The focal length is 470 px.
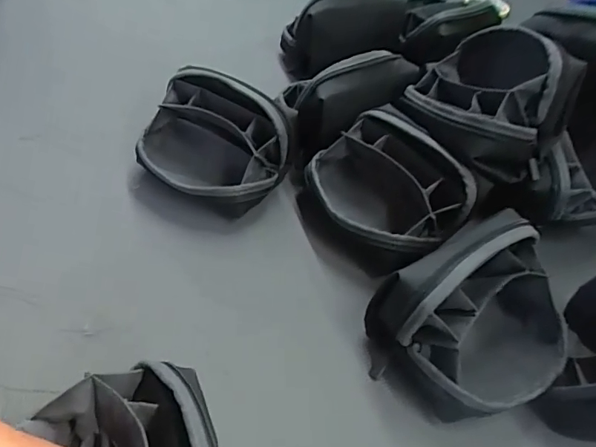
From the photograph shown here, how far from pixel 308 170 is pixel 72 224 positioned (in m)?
0.278

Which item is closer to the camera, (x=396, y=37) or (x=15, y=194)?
(x=15, y=194)

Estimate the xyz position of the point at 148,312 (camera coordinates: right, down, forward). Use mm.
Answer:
(-150, 90, 464)

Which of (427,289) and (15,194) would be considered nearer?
(427,289)

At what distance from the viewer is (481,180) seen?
1.645 feet

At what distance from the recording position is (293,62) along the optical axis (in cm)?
78.4

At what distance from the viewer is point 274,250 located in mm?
522

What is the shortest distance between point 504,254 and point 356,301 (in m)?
0.148

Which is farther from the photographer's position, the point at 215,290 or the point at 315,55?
the point at 315,55

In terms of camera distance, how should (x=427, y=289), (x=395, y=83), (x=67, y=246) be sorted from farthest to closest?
(x=395, y=83), (x=67, y=246), (x=427, y=289)

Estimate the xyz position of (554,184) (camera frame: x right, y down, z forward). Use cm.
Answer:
(27.2, -4.1, 52.5)

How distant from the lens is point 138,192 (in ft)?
1.836

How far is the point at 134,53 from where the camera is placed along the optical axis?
1.104 m

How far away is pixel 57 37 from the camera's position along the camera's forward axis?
103.5 centimetres

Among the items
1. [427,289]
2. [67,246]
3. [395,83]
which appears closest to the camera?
[427,289]

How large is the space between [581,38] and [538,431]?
402mm

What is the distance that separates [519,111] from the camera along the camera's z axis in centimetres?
49.5

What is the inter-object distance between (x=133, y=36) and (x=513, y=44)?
89.6 cm

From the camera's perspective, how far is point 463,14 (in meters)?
0.755

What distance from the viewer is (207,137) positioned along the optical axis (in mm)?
583

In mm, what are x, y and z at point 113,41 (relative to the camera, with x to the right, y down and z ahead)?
(-435, -431, 1090)

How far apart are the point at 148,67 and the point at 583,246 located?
941mm

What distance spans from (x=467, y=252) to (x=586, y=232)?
0.316 m
